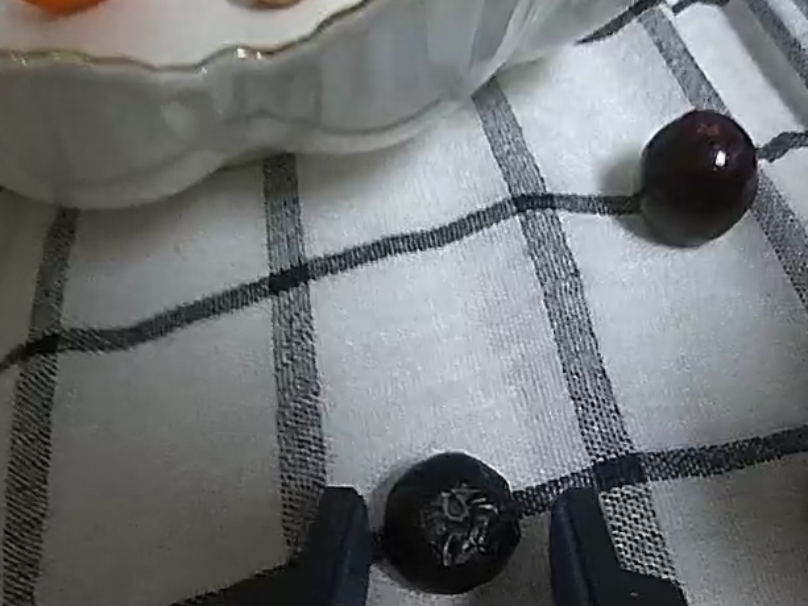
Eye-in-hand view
How far does the small black wrinkled fruit located at (x=448, y=535) lie from the point of view of this shot?
Answer: 0.120 m
What width must the gripper clear to close on the small black wrinkled fruit located at (x=448, y=535)?
Answer: 0.022 m
